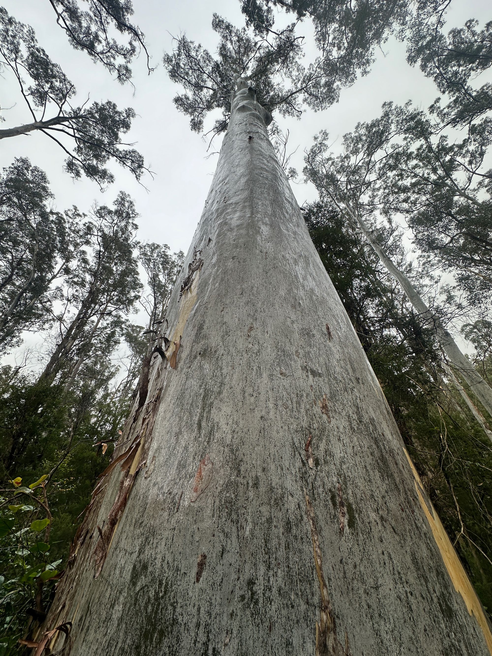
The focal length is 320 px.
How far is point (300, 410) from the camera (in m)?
1.662
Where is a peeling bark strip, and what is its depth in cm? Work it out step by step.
Position in the image: (125, 483)
Edge pixels: (95, 577), (158, 391)
Size in pixels = sqrt((158 - 95)**2 + (577 - 391)**2) = 196 px
Physical size ~ 110.0 cm
Depth = focal length * physical size / size in pixels = 320 * 110.0 / 196 = 179.6 cm
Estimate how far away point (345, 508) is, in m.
1.375
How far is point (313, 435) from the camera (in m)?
1.581
